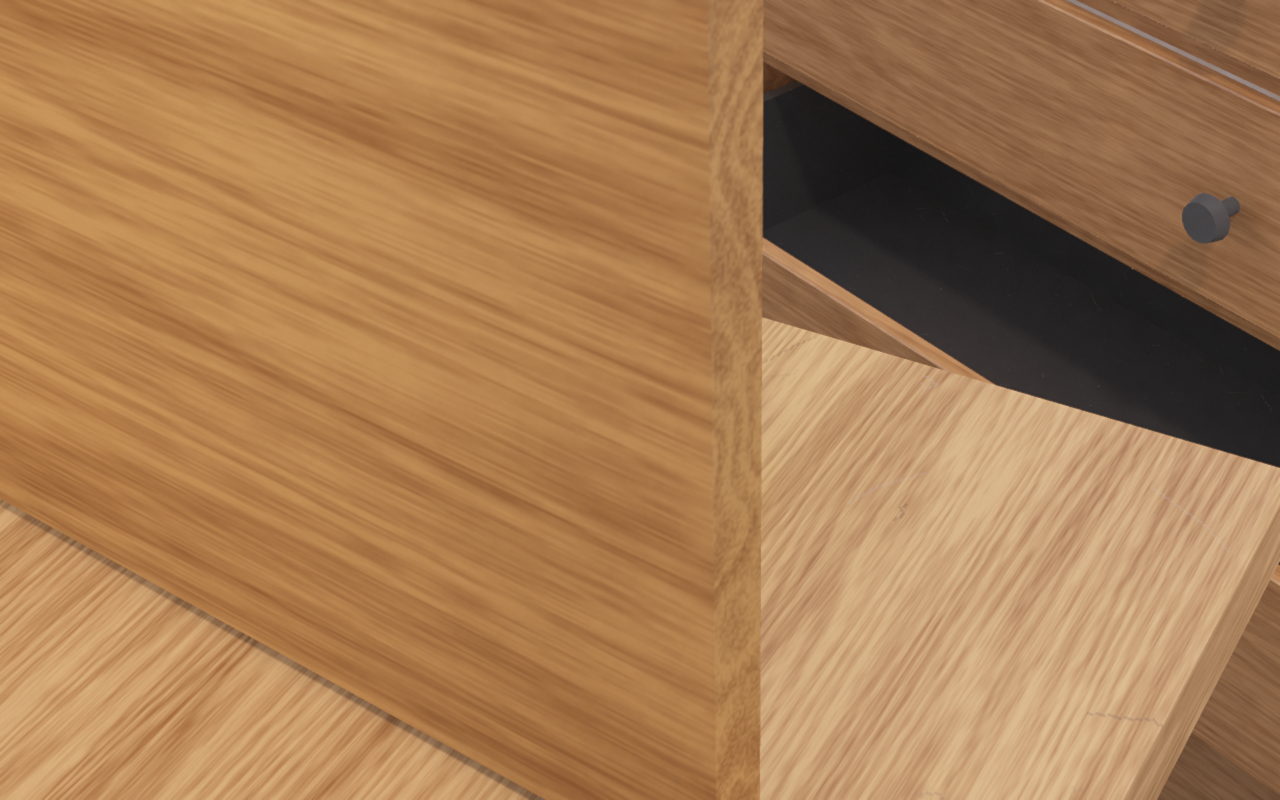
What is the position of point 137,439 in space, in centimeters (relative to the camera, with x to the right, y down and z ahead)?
(-10.5, 0.8, 48.7)

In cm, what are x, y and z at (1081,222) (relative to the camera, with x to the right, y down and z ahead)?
(26.2, -10.5, 138.0)

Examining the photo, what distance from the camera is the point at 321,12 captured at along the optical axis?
0.380 metres

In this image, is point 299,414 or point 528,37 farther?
point 299,414

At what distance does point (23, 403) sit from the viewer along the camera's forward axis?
0.510m

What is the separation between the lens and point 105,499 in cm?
50.9

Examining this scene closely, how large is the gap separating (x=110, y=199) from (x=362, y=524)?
7.9 centimetres

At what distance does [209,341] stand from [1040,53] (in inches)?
38.27

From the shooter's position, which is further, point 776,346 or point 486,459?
point 776,346

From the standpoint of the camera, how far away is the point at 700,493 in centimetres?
38.2

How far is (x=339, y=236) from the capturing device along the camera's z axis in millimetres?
408

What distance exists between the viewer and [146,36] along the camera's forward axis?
16.26 inches

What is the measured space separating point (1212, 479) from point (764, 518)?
10.4cm

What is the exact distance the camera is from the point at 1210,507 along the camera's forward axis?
530mm

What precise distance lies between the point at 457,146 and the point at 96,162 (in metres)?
0.100

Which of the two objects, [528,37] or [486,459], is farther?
[486,459]

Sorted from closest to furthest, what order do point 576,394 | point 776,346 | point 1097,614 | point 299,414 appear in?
point 576,394 → point 299,414 → point 1097,614 → point 776,346

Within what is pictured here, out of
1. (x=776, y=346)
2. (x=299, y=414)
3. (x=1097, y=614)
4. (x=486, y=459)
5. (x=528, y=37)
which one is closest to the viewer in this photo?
(x=528, y=37)

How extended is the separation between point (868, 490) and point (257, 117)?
0.630ft

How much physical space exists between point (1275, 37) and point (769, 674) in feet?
2.666

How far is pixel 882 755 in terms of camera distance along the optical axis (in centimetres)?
47.0

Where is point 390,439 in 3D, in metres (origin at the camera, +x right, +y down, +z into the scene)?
(-0.046, 0.007, 0.429)

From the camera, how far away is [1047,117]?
1.367m
